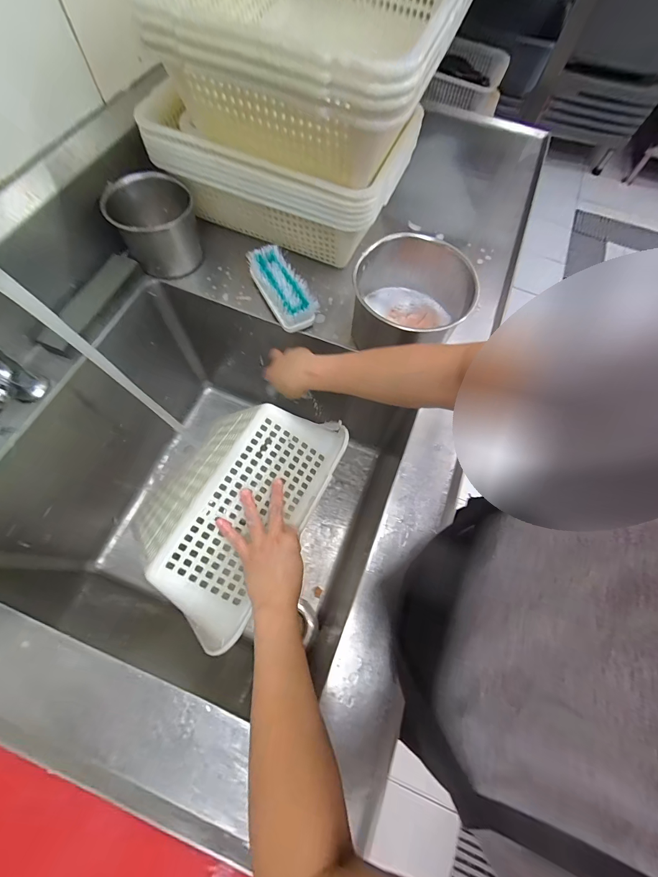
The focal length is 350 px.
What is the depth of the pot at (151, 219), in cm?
59.1
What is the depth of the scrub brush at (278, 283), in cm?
58.4
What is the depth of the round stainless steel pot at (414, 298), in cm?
53.6
